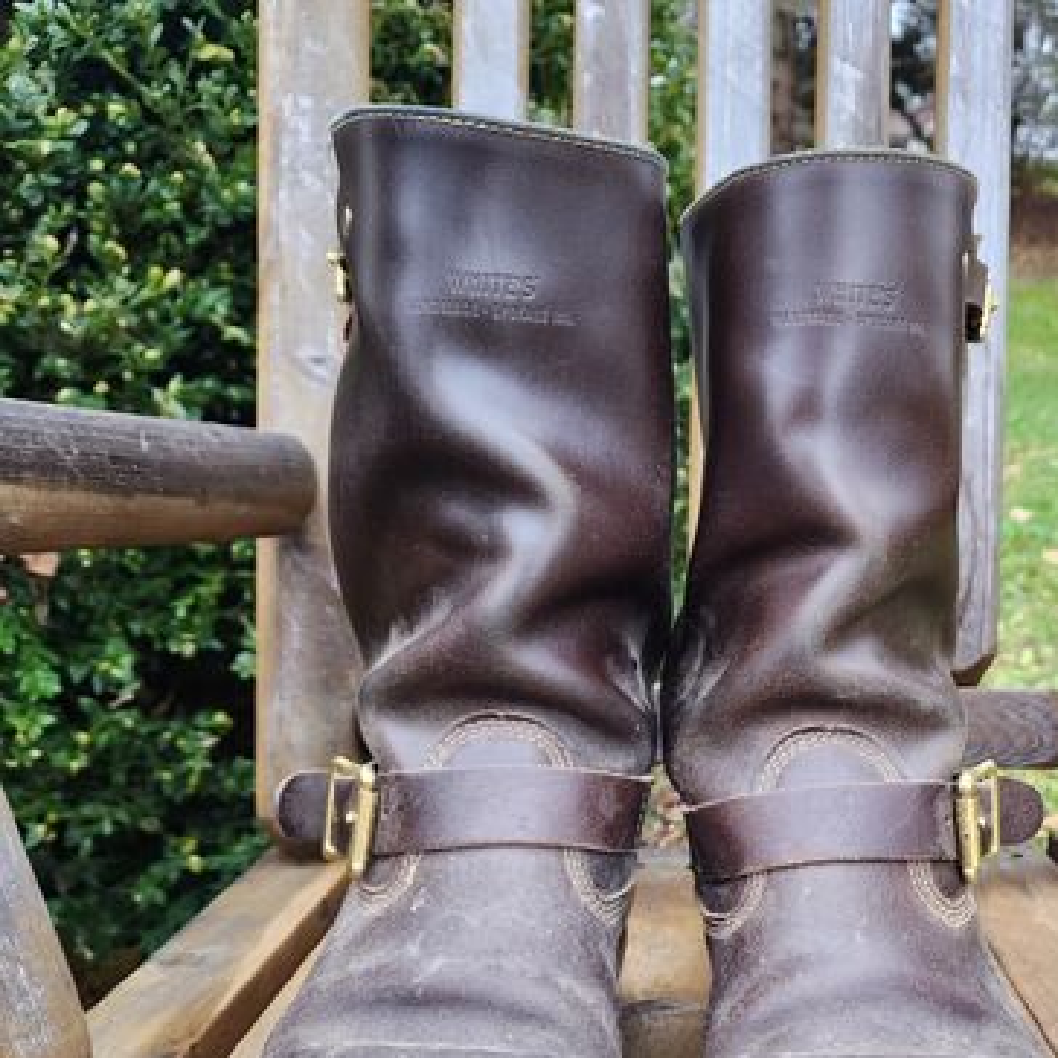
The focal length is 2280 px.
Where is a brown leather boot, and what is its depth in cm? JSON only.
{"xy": [469, 780], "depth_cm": 65.4}
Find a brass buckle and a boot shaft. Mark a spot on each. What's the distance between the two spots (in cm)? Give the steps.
Brass buckle: at (978, 818), depth ≈ 67.7 cm
Boot shaft: at (501, 428), depth ≈ 68.1 cm
Offset across the image ≈ 18.3 cm
Depth offset = 68.1 - 67.7 = 0.4 cm
Distance = √(offset across the image² + depth offset²) = √(18.3² + 0.4²) = 18.3 cm
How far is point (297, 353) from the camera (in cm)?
93.5
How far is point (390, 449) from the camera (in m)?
0.690
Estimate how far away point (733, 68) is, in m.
0.967
